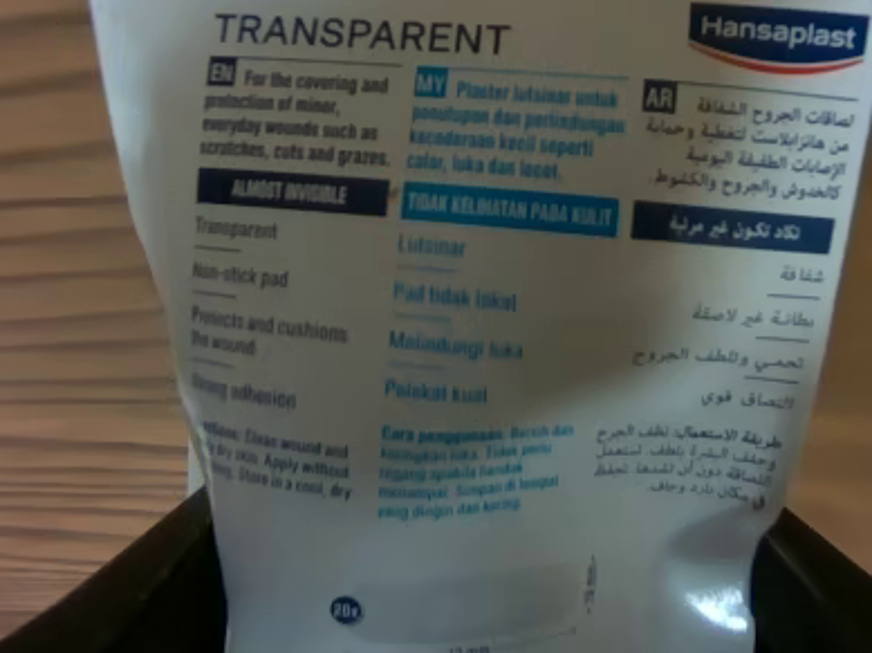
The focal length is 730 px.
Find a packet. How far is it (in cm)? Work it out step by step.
Position in the image: (494, 171)
Edges: (164, 302), (832, 302)
Span in the image = 832 − 164 = 668 px
Actual span ≈ 6.6 cm
Depth = focal length × actual span ÷ span in the image = 730 × 6.6 ÷ 668 = 7.2 cm
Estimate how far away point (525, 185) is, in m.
0.067
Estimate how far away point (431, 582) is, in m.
0.074
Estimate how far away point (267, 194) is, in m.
0.069
